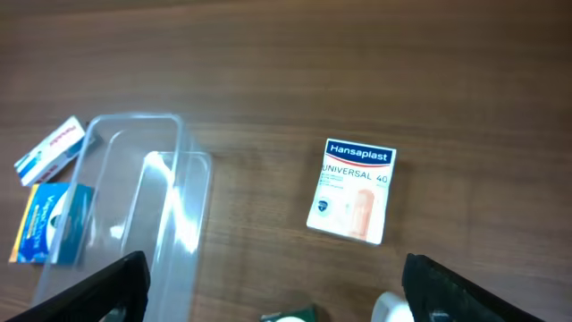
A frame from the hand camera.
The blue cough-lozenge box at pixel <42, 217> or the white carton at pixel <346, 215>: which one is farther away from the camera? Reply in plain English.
From the camera's viewpoint, the farther of the blue cough-lozenge box at pixel <42, 217> and the white carton at pixel <346, 215> is the blue cough-lozenge box.
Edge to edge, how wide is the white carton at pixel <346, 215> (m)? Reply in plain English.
The true width of the white carton at pixel <346, 215> is 0.075 m.
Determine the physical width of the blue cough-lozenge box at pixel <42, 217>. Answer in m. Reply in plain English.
A grasp on the blue cough-lozenge box at pixel <42, 217> requires a jaw opening of about 0.084 m.
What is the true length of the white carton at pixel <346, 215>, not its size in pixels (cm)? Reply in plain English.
The estimate for the length of the white carton at pixel <346, 215> is 10.6 cm.
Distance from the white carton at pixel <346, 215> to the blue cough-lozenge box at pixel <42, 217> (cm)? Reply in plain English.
The distance from the blue cough-lozenge box at pixel <42, 217> to the white carton at pixel <346, 215> is 41.3 cm.
